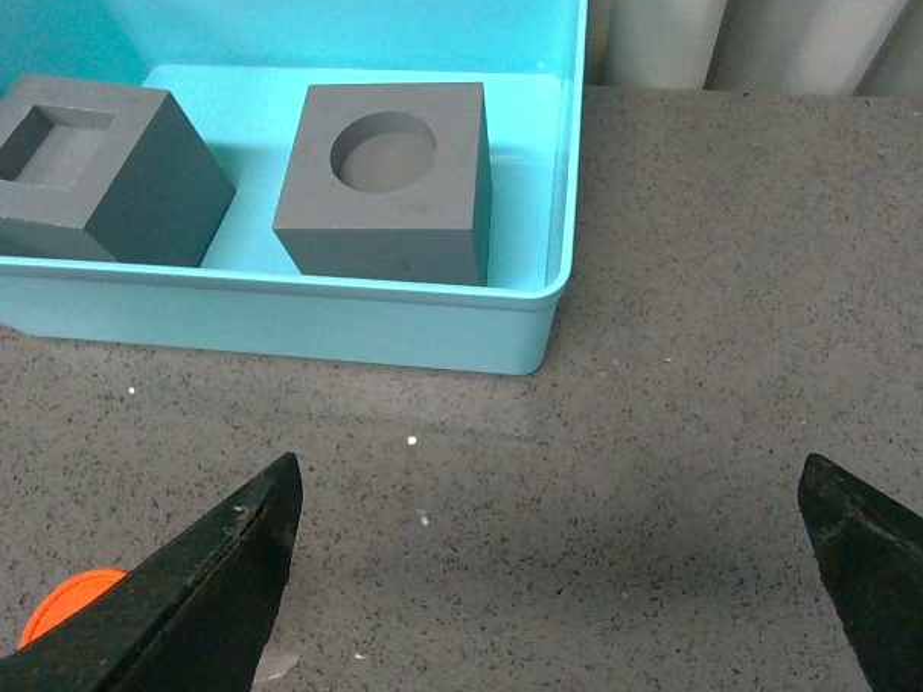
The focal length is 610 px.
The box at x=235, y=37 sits 42cm from the gripper's fingertips.
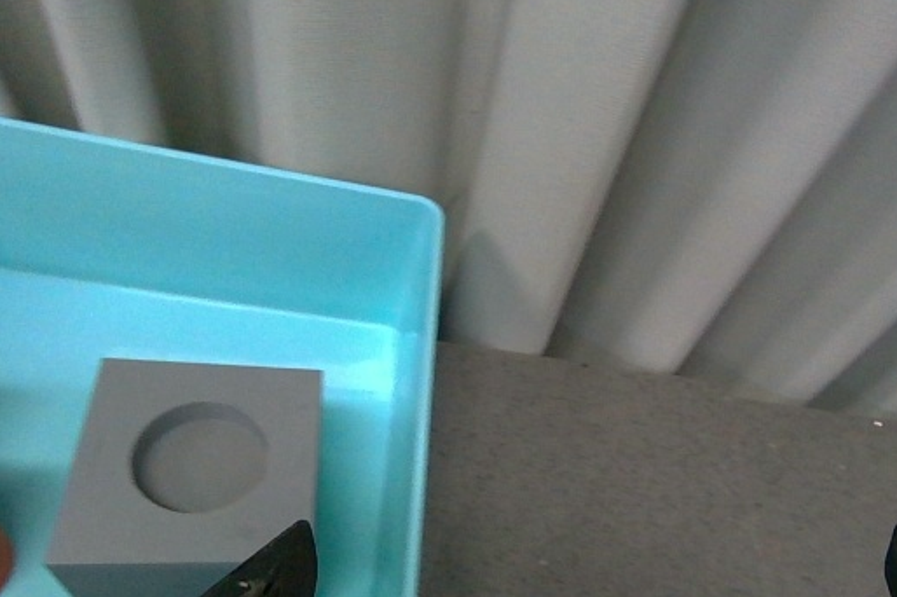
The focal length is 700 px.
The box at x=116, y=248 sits 38cm from the gripper's fingertips.
